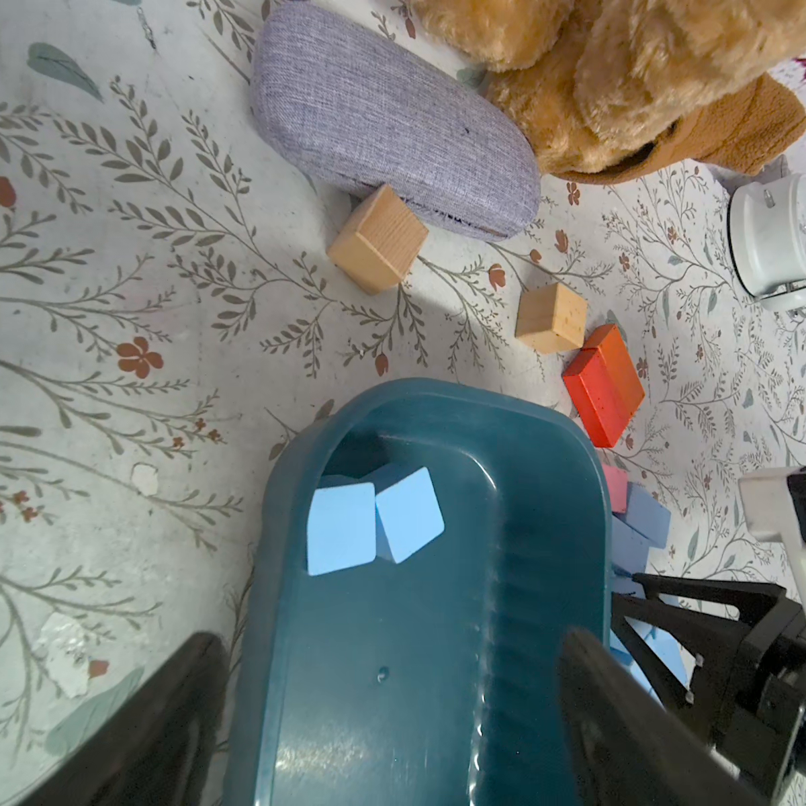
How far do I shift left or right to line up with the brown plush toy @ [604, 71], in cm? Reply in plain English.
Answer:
The TCP must translate sideways to align with the brown plush toy @ [604, 71], by 9.0cm to the right.
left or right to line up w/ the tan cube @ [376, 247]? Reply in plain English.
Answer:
In this image, the tan cube @ [376, 247] sits on the gripper's left.
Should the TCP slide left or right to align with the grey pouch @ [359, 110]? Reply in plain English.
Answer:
Relative to the gripper, the grey pouch @ [359, 110] is on the left.
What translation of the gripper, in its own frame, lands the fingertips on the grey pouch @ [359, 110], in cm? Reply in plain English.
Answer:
The TCP reaches the grey pouch @ [359, 110] after a tool-frame translation of 1.7cm to the left, 10.3cm up and 15.0cm forward.
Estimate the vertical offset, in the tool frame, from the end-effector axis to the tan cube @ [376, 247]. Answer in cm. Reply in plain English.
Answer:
The up/down offset of the tan cube @ [376, 247] from the tool axis, in the end effector's frame, is 5.5cm up.
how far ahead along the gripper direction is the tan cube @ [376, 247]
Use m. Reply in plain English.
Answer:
The forward distance from the fingertips along the gripper's pointing direction to the tan cube @ [376, 247] is 0.139m.
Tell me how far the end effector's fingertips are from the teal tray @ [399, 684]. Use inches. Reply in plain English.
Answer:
Right now, the teal tray @ [399, 684] is 5.5in from the gripper tips.
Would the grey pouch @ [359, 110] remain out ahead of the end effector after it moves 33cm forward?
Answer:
no
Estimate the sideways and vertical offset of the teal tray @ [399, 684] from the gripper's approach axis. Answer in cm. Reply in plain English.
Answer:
The sideways and vertical offset from the gripper's axis to the teal tray @ [399, 684] is 0.1cm to the left and 12.1cm down.
